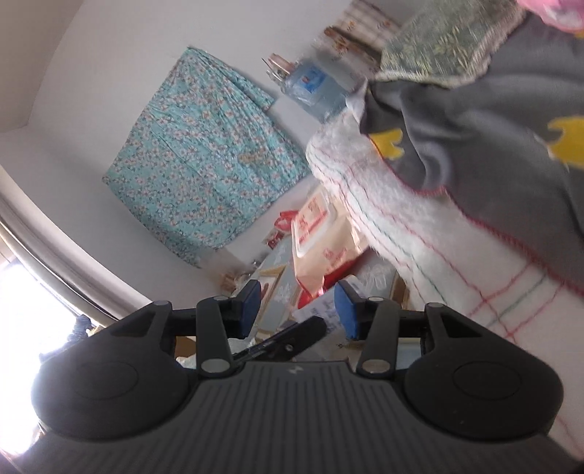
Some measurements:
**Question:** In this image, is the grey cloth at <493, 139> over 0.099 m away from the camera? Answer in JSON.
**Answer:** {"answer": true}

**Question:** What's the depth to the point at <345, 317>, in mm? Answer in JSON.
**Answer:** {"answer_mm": 102}

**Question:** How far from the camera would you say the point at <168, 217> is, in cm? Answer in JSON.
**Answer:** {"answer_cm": 199.7}

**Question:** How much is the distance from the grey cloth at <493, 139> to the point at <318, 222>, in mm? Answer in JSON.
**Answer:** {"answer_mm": 232}

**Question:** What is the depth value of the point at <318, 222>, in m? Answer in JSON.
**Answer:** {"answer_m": 0.348}

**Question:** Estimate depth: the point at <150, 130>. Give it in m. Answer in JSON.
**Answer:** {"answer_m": 1.724}

